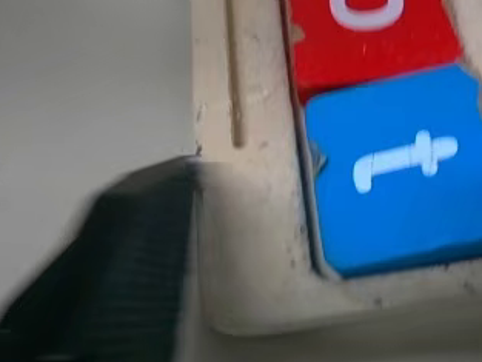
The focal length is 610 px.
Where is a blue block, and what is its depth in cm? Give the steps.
Location: (435, 197)
Edge pixels: (393, 80), (429, 264)
Apparent span = √((429 - 393)² + (264 - 80)²) = 187 px
Actual span ≈ 3.2 cm
Depth = focal length · actual span / apparent span = 610 · 3.2 / 187 = 10.4 cm
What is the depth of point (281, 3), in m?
0.128
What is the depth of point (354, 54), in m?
0.112
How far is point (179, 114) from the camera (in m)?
0.121
